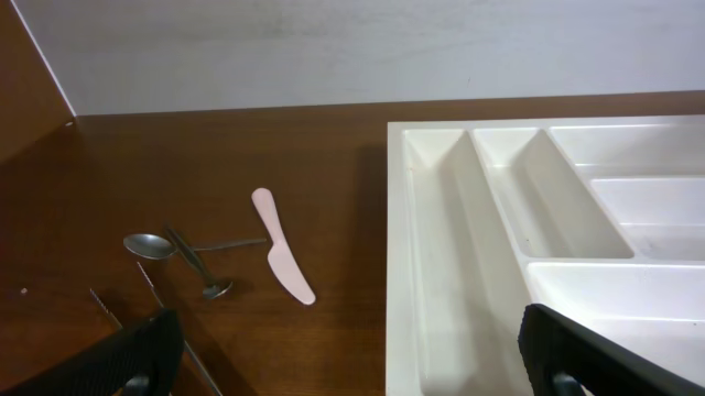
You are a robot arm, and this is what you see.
Q: how far sideways is the handle at x=262, y=198 from the tool tip
No need to be exact.
A: left: 103 mm
Q: how far sideways is the white plastic utensil at x=282, y=263 from the tool tip
No need to be exact.
A: left: 65 mm
Q: how much further forward from the jaw tips to the white plastic utensil at x=282, y=263
No need to be exact.
A: 193 mm
